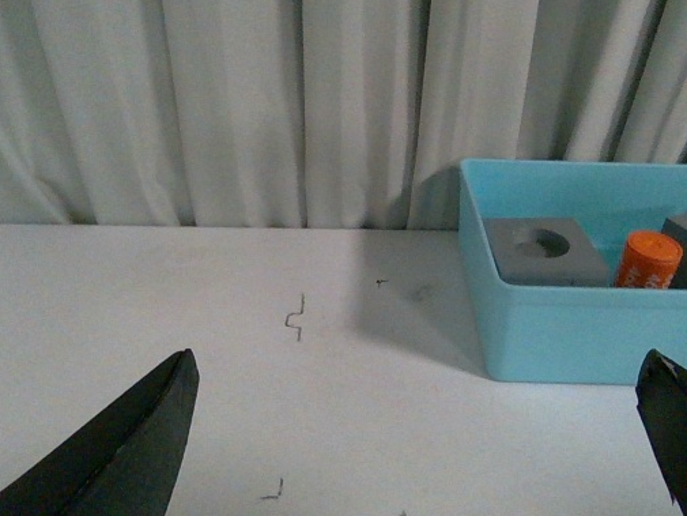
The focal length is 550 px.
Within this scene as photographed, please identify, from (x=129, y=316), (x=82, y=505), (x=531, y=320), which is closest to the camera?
(x=82, y=505)

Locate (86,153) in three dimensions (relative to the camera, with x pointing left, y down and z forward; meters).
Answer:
(0.281, -0.115, 0.594)

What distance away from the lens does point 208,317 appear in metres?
0.522

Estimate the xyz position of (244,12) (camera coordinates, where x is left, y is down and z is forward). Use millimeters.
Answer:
(95, -233, 511)

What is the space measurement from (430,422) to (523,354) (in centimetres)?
9.1

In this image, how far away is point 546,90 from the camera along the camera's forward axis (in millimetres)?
566

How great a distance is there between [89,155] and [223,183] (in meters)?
0.147

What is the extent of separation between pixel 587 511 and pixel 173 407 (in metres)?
0.354

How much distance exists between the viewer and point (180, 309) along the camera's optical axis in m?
0.533

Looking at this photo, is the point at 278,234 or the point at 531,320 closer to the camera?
the point at 531,320

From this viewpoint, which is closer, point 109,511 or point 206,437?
point 109,511

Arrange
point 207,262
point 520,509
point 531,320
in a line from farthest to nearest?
point 207,262 > point 531,320 > point 520,509

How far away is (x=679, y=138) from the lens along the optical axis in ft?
1.874

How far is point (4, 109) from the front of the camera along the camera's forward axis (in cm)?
57.9

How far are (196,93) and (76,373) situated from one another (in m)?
0.291

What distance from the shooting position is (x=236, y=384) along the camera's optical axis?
1.488ft

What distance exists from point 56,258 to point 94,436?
1.955 feet

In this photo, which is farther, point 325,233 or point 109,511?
point 325,233

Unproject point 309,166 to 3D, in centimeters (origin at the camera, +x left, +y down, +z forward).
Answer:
(3.8, -10.2, 60.6)

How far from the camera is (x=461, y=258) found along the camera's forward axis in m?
0.599

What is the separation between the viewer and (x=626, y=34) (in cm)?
51.9

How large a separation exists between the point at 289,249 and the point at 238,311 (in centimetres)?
11.3

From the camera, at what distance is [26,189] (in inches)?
24.87
